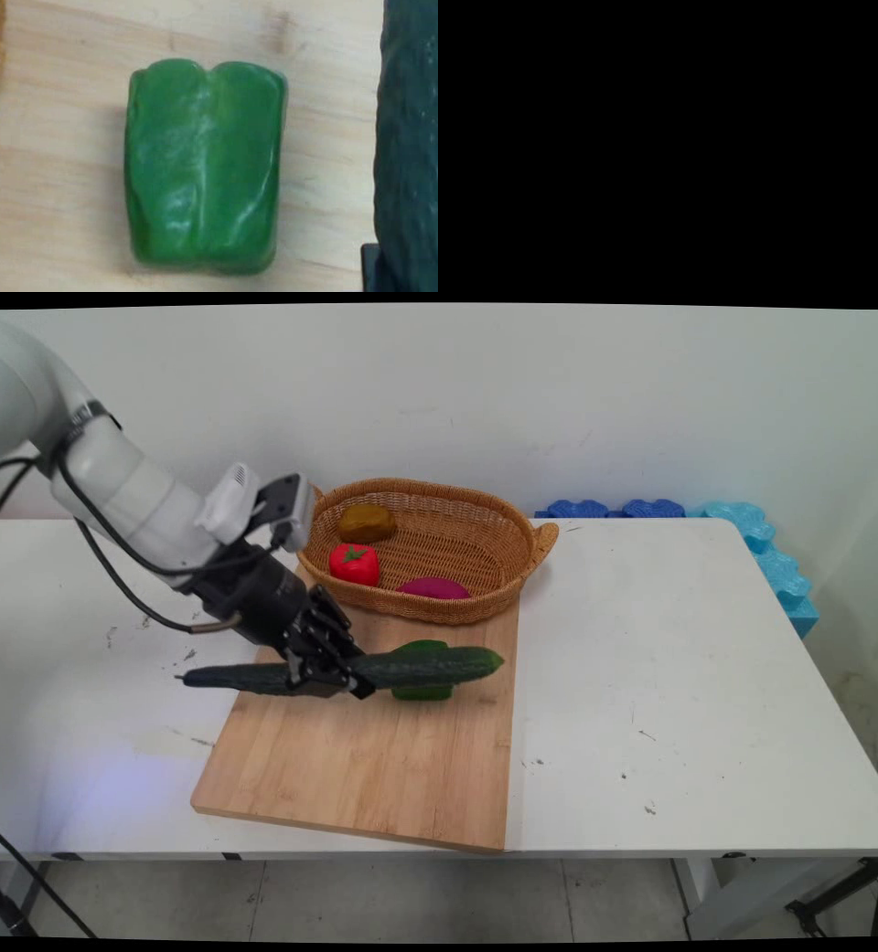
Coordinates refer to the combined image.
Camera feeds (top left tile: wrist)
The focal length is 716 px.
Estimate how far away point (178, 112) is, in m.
0.265
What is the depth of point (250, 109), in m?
0.272
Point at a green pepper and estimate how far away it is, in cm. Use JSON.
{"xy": [203, 180], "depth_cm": 26.4}
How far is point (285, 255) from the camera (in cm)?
32.1
